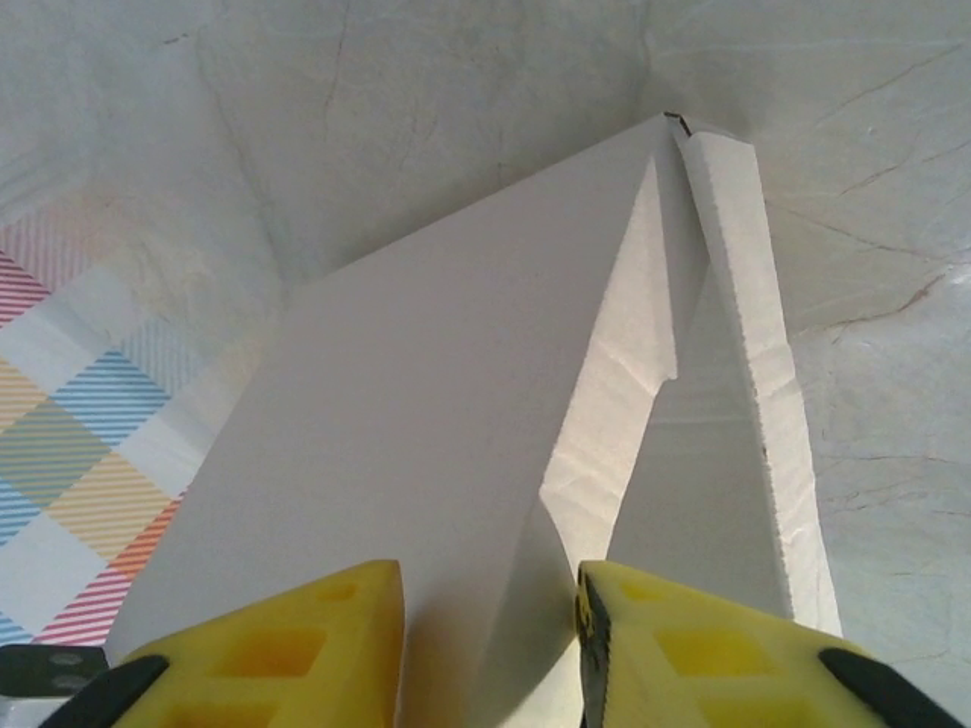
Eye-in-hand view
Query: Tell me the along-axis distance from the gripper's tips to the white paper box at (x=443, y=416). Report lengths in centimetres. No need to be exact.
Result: Something like 5 centimetres.
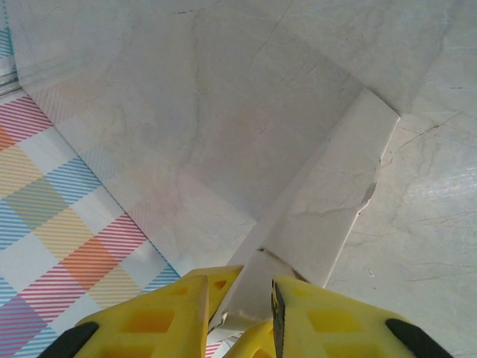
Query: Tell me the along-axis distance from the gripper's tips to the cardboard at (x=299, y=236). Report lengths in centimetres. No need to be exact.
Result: Something like 3 centimetres.
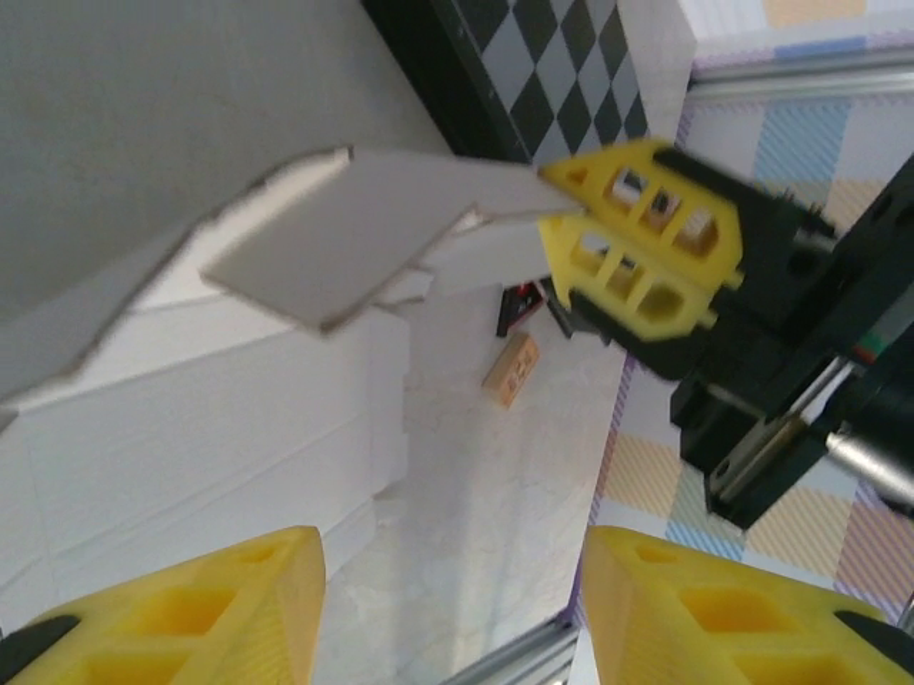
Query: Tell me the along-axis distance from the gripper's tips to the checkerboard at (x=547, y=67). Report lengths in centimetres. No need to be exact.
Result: Something like 34 centimetres.
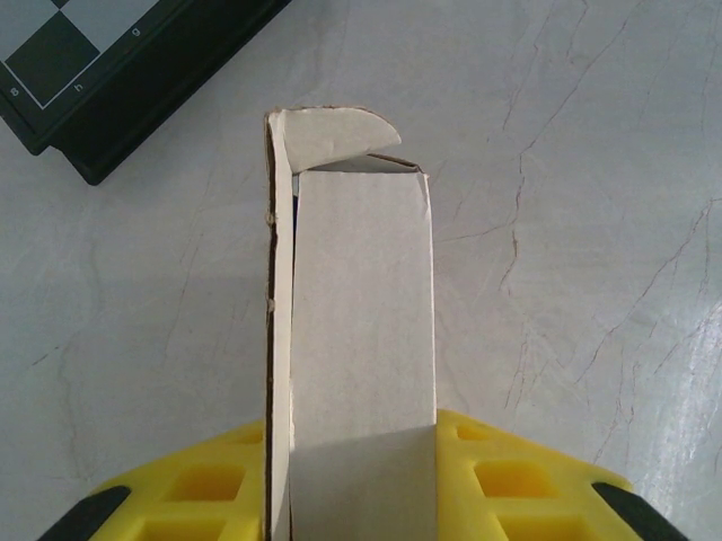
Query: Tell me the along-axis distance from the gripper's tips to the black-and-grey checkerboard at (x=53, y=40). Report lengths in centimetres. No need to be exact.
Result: Something like 19 centimetres.
